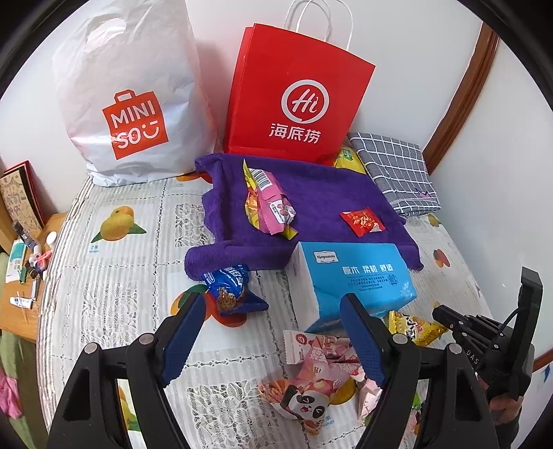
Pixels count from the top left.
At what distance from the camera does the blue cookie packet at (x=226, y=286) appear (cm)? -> 21.6 cm
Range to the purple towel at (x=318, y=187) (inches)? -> 15.9 in
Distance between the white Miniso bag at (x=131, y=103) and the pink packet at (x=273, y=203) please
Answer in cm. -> 24.0 cm
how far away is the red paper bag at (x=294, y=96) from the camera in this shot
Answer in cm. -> 28.7 cm
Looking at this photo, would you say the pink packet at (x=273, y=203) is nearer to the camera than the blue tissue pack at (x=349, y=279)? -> no
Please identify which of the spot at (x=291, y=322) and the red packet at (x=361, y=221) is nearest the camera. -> the spot at (x=291, y=322)
